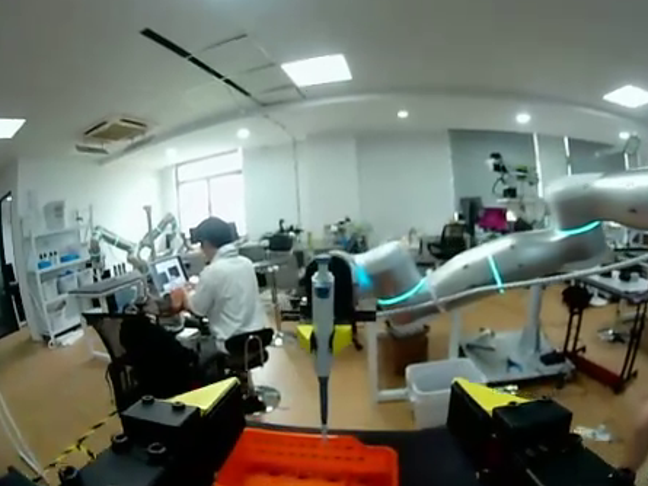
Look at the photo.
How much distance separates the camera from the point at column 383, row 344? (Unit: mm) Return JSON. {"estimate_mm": 2274}
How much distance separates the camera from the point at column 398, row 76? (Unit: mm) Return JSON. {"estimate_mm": 2918}
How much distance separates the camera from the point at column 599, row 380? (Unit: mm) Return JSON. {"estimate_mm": 1368}
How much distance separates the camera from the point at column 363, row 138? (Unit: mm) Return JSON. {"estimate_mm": 4925}
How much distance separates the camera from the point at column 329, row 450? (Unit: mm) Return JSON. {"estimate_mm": 449}
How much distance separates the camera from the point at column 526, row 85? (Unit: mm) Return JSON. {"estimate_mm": 2645}
